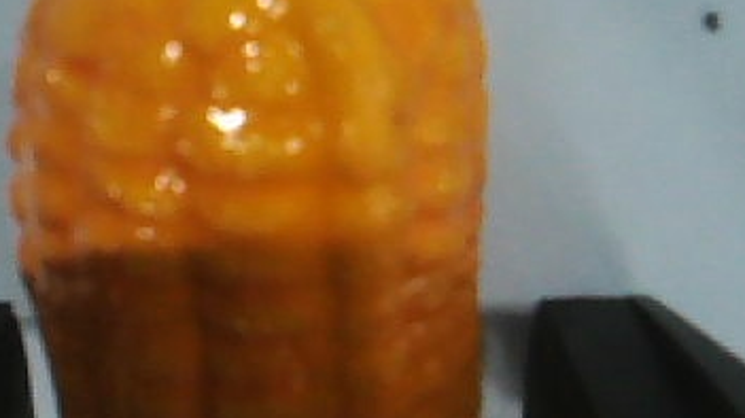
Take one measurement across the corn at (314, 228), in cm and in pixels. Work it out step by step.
Real size ≈ 4.5 cm
Opposite edges: (18, 228), (480, 228)
Size in pixels = 480 − 18 = 462 px
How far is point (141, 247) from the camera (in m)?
0.09
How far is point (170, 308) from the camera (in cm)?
9.5
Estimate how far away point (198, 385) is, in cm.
9.7
